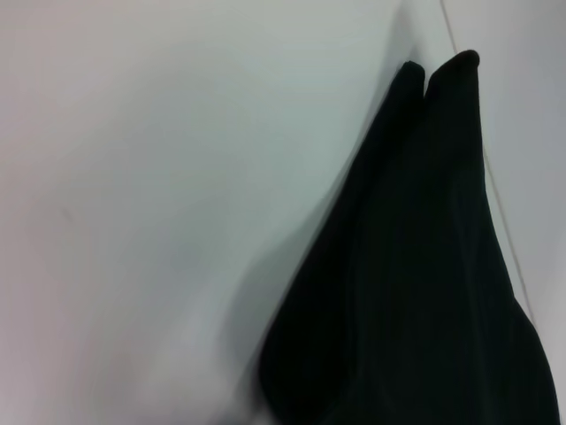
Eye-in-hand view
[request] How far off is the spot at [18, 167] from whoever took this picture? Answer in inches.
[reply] Its depth is about 4.8 inches.
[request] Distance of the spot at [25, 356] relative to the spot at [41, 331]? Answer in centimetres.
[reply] Roughly 0.6 centimetres.
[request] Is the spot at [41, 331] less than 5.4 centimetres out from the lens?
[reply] no
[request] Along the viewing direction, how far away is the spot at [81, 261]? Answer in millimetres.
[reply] Roughly 135 millimetres from the viewpoint.
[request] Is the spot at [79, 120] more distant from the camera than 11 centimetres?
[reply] yes
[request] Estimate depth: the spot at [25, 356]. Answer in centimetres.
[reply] About 12.4 centimetres.
